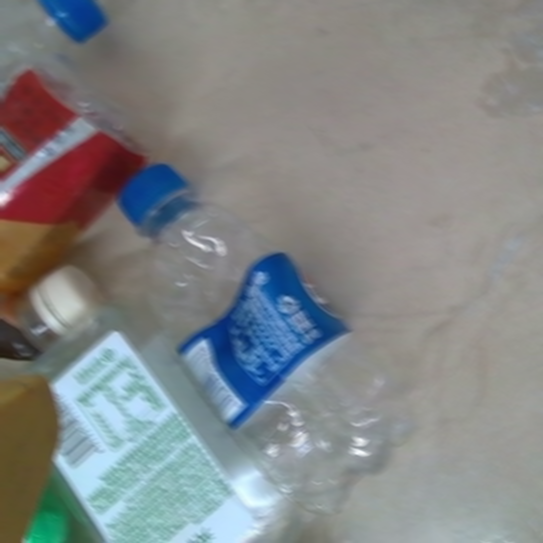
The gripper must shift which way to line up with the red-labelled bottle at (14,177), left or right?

left

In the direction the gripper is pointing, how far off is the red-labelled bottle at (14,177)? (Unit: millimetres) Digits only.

129

